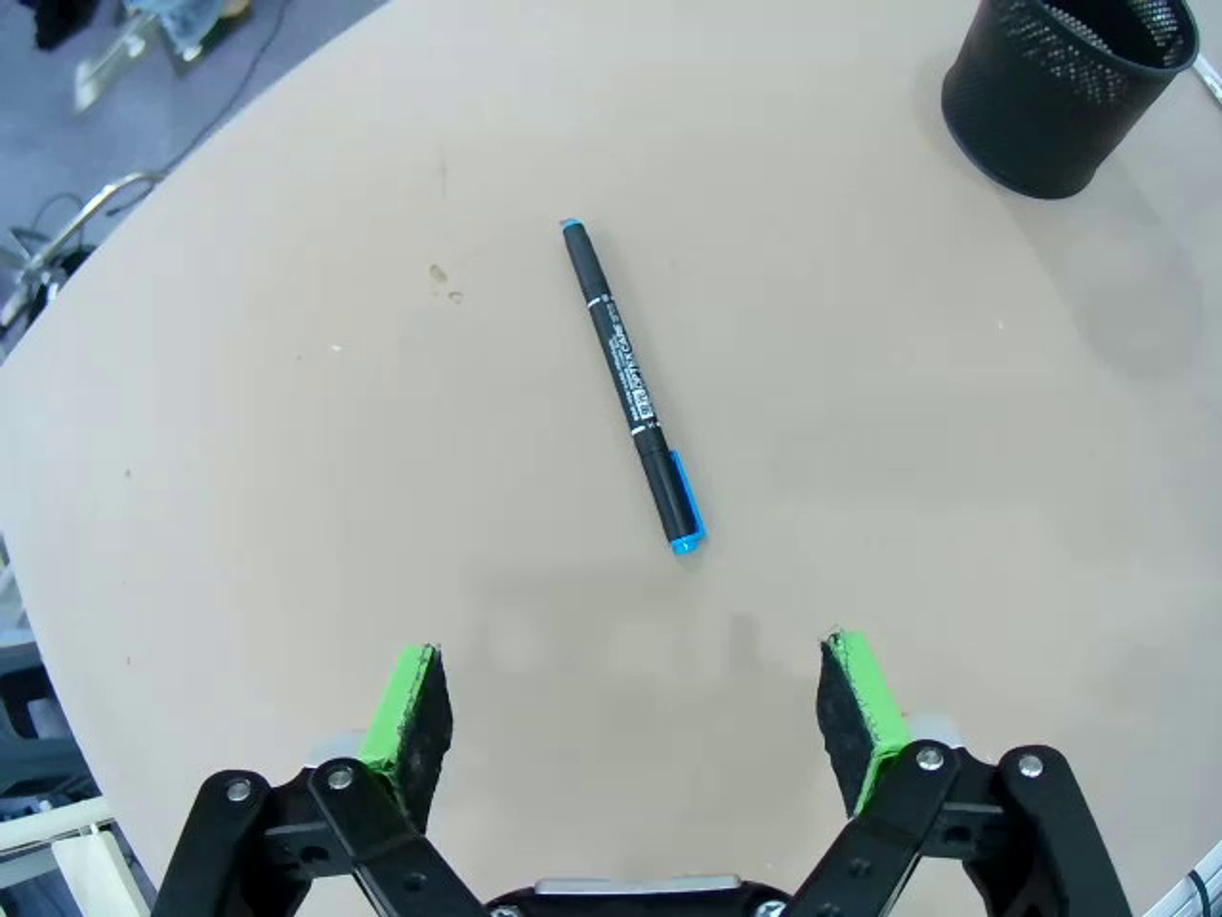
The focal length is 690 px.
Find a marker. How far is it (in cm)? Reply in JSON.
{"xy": [659, 459], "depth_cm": 24.0}
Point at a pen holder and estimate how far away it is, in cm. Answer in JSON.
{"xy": [1051, 81], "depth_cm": 17.4}
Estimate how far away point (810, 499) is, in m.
0.241
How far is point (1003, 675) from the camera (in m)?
0.223
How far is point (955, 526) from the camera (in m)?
0.232
